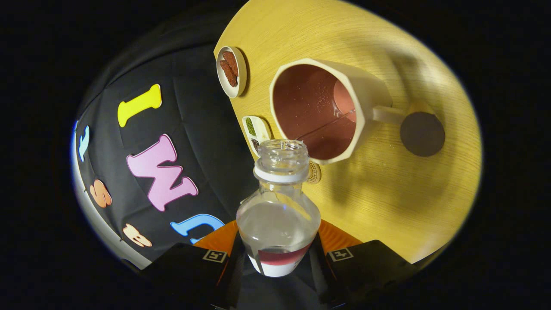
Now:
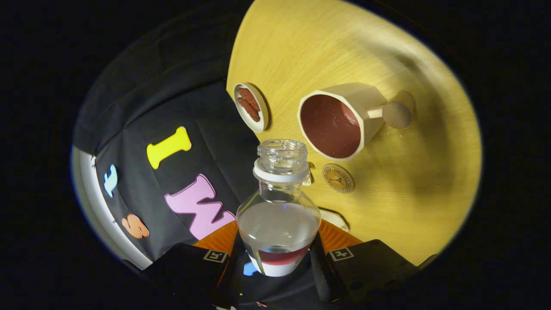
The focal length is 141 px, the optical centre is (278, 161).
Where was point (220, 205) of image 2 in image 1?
[180, 170]
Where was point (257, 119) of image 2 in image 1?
[234, 83]
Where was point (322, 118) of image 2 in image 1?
[304, 98]
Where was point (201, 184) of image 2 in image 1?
[164, 145]
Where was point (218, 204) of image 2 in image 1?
[179, 168]
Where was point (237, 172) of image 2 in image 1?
[201, 137]
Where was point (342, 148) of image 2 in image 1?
[317, 142]
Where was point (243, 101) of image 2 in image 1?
[225, 64]
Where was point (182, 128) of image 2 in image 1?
[157, 85]
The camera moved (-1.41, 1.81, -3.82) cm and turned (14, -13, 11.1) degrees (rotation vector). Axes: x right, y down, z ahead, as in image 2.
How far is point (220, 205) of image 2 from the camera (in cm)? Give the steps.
Match in image 1: (180, 170)
Lens distortion: too large to triangulate
Estimated depth: about 63.1 cm
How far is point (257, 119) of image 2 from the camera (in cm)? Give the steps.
Match in image 1: (234, 83)
Lens distortion: too large to triangulate
Estimated depth: about 48.4 cm
